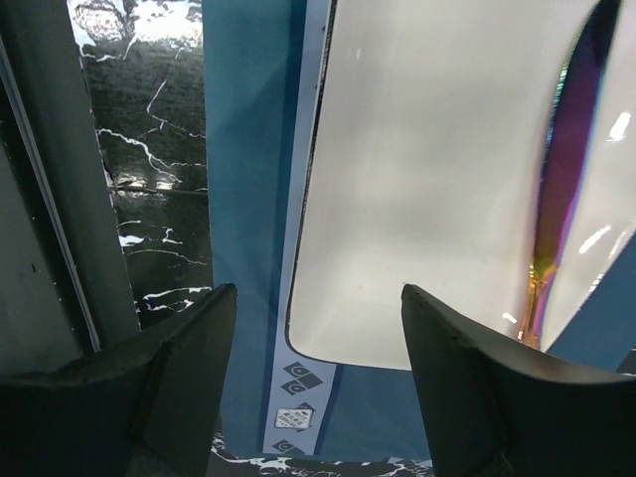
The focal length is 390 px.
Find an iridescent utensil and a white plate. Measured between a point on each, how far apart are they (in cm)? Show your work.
Iridescent utensil: at (579, 84), depth ≈ 15.9 cm
White plate: at (438, 96), depth ≈ 16.1 cm
Difference in the image plane ≈ 5.8 cm
Depth difference = 16.1 - 15.9 = 0.2 cm
Total distance = √(difference in the image plane² + depth difference²) = √(5.8² + 0.2²) = 5.8 cm
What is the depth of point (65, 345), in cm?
25.9
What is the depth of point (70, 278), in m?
0.23
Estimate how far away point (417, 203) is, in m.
0.19
